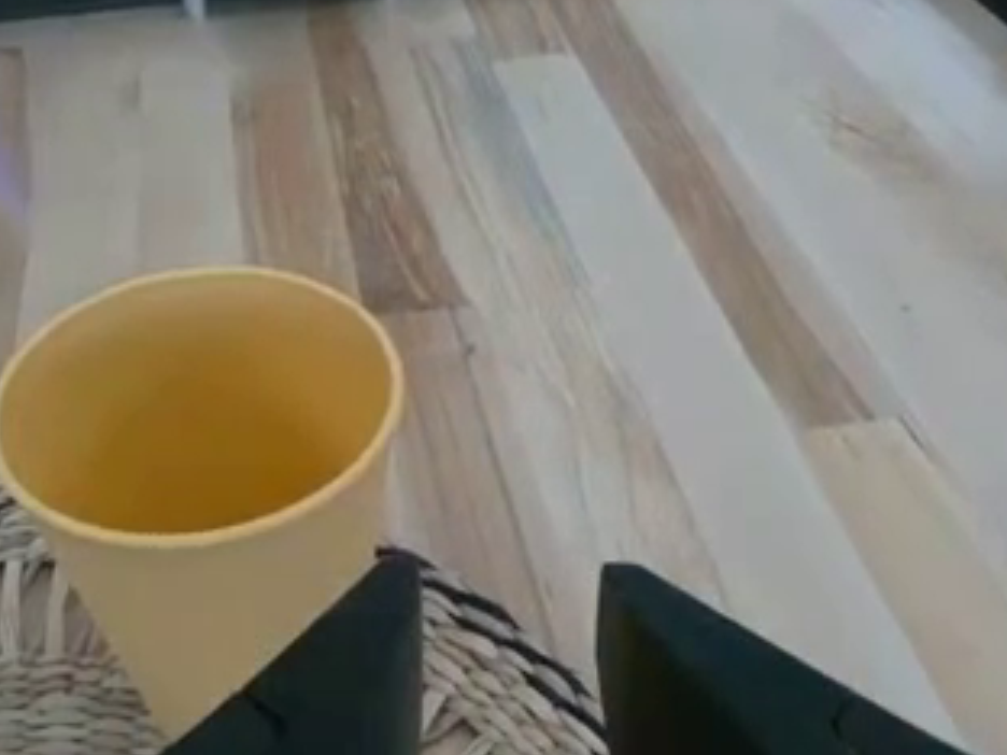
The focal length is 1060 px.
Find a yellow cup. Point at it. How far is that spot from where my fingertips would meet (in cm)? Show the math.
Where the fingertips would meet: pixel (521, 607), depth: about 10.9 cm
Yellow cup: pixel (198, 401), depth: about 23.9 cm
Ahead = object depth - fingertip depth = 23.9 - 10.9 = 13.0 cm
Right of the fingertips: about -6.1 cm
Down from the fingertips: about -2.5 cm
Total distance = sqrt(ahead^2 + right^2 + down^2) = sqrt(13.0^2 + (-6.1)^2 + (-2.5)^2) = 14.6 cm
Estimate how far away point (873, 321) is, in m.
0.373
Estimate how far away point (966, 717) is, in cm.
26.7
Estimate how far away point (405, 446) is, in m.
0.340
